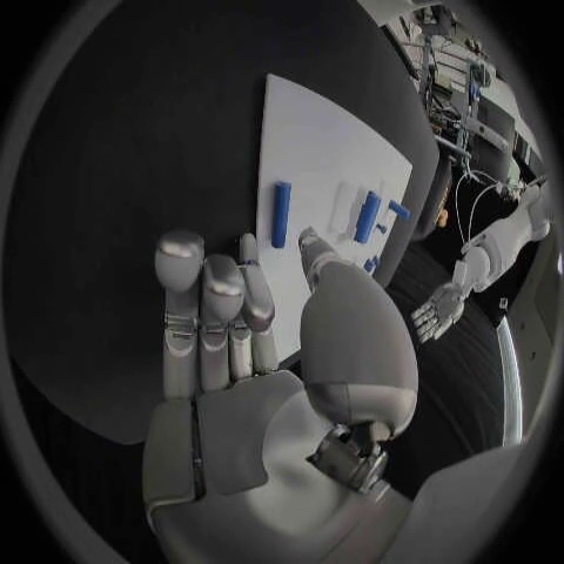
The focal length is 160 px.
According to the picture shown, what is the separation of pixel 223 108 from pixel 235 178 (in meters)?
0.047

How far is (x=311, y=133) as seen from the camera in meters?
0.126

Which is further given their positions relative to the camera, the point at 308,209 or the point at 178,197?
the point at 308,209

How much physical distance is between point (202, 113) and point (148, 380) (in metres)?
0.270

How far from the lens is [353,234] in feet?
0.805

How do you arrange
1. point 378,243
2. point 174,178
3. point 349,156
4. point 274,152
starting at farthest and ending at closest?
1. point 378,243
2. point 349,156
3. point 274,152
4. point 174,178

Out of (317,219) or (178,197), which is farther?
(317,219)

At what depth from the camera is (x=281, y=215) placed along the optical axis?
14.2 centimetres

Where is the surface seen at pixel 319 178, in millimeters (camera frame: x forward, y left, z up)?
(159, -47, 92)

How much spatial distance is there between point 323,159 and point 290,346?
0.946 feet

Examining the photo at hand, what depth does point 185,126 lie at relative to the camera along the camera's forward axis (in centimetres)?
7.9

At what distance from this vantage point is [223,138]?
0.098 meters

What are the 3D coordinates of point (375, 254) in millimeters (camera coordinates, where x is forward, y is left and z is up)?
(357, -251, 56)

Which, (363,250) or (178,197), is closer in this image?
(178,197)

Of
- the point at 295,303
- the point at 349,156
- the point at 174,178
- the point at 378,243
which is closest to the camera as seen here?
the point at 174,178

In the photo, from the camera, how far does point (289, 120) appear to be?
11.0cm

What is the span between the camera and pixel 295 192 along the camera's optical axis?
0.154 meters

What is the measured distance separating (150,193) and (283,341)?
0.282m

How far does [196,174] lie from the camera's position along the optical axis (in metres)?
0.102

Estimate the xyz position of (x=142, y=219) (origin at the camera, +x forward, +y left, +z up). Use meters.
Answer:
(0.093, 0.104, 0.039)

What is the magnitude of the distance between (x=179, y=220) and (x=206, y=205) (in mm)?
25

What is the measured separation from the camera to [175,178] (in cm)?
9.4

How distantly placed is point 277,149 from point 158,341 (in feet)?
0.691
